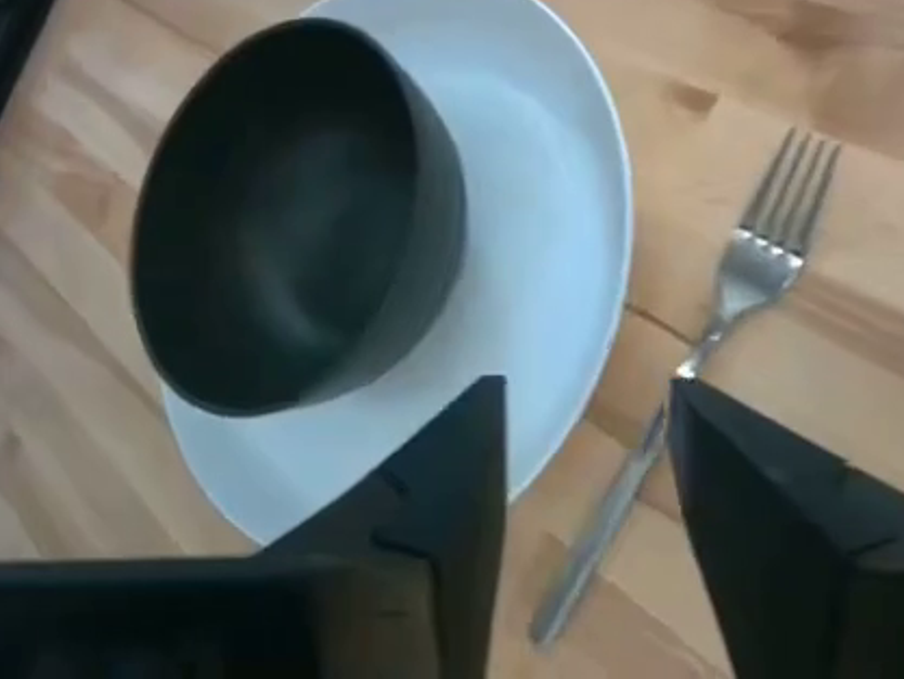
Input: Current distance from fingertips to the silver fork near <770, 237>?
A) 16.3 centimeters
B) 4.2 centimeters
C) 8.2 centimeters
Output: A
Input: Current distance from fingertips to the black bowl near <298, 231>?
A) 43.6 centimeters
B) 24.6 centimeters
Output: B
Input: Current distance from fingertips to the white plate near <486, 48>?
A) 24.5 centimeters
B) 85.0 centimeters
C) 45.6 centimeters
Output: A
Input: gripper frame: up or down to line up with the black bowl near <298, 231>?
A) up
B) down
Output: B
